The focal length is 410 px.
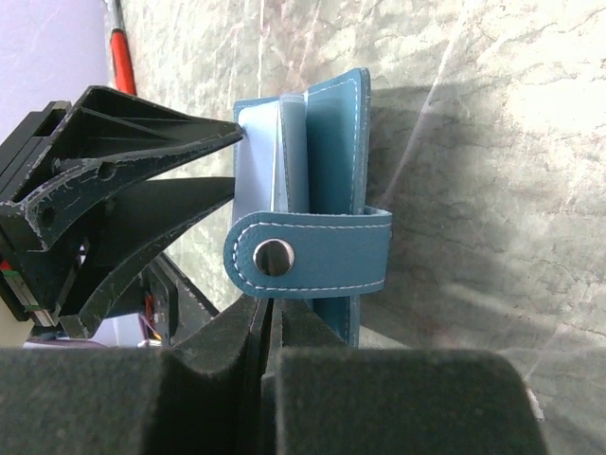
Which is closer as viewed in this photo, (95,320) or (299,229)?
(299,229)

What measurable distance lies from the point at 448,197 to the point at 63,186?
14.3 cm

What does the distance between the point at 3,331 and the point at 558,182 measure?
0.206 metres

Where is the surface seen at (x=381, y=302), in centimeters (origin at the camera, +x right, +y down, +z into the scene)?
(3.1, 3.0, 16.6)

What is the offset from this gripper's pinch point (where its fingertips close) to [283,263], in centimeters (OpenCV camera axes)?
(0.5, -0.9, -4.4)

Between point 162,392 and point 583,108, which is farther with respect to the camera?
point 583,108

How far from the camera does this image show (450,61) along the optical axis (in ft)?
0.427

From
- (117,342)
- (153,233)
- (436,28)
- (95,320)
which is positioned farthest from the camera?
(117,342)

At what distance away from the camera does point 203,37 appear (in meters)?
0.295

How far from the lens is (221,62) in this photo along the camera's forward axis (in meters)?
0.272

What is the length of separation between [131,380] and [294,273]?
75 mm

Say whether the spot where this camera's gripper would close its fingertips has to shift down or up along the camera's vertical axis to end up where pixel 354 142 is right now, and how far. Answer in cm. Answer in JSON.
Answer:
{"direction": "up", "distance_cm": 4.3}

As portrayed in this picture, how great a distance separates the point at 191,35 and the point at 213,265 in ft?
0.588

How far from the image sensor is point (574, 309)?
10.7cm

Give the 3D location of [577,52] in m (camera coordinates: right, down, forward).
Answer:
(0.067, -0.043, 0.101)

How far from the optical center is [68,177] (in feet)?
0.520

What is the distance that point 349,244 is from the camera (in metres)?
0.109

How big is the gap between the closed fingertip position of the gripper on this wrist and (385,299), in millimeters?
46

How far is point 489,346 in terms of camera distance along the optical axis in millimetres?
128

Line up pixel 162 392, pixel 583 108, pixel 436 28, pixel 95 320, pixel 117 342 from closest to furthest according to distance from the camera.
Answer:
pixel 162 392 < pixel 583 108 < pixel 436 28 < pixel 95 320 < pixel 117 342

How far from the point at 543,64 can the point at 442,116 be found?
0.106 feet

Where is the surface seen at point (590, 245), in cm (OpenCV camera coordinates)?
(7.1, 0.4, 10.3)

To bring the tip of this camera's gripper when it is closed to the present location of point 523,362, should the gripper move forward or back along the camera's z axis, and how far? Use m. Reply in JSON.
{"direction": "back", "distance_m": 0.030}

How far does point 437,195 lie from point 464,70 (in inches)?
1.56

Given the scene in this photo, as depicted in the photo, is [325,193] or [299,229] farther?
[325,193]

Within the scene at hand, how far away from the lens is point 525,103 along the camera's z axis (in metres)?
0.113

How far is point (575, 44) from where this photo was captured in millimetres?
101
